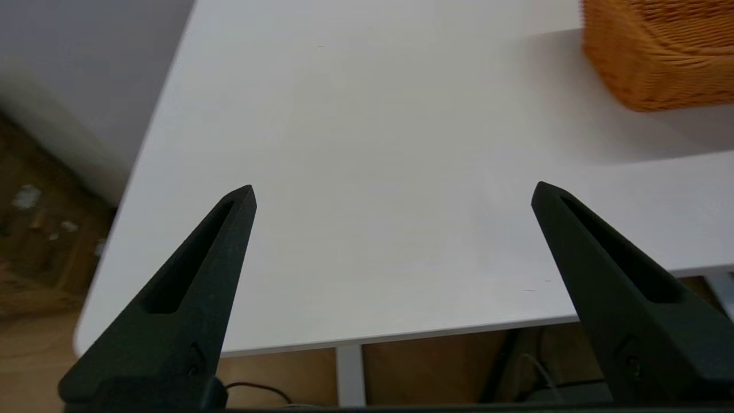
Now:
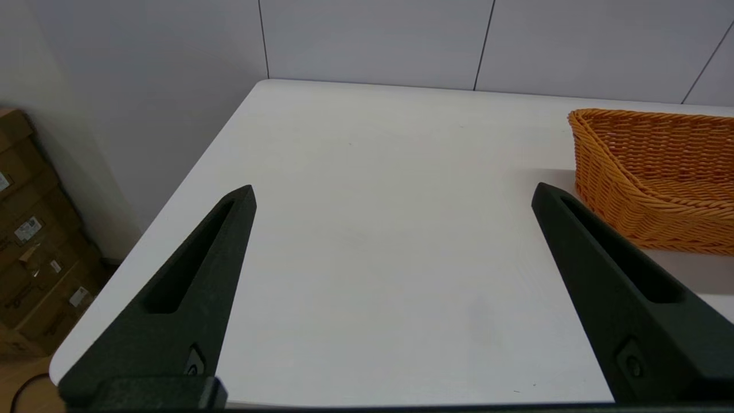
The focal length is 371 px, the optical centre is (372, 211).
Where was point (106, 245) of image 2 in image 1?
[110, 196]
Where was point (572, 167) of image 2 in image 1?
[578, 25]
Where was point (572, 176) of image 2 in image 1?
[578, 38]
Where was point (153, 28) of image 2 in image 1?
out of view
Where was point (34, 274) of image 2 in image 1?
[52, 237]
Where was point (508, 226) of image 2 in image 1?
[509, 113]
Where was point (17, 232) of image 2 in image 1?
[14, 202]
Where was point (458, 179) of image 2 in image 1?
[448, 65]
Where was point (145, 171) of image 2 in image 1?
[117, 115]
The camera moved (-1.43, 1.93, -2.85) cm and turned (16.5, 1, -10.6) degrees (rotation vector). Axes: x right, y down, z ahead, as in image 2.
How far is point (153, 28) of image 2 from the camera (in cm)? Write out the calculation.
Match in image 1: out of view, so can't triangulate
Estimated depth ≈ 68.0 cm
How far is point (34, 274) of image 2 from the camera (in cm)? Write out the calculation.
Match in image 1: (52, 237)
Lens distortion: small
Without the rotation = (52, 237) rotated by (-16.5, -1, 10.6) degrees = (18, 285)
Parallax in x = 18 − 34 = -16 px
Pixels from centre = 18 − 372 = -354 px
Depth = (focal length × move right − pixels from centre × move ahead) / parallax = (371 × (-1.43) − (-354) × (-2.85)) / (-16) = (-530.53 − 1008.9) / (-16) = -1539.43 / (-16) = 96.2 cm
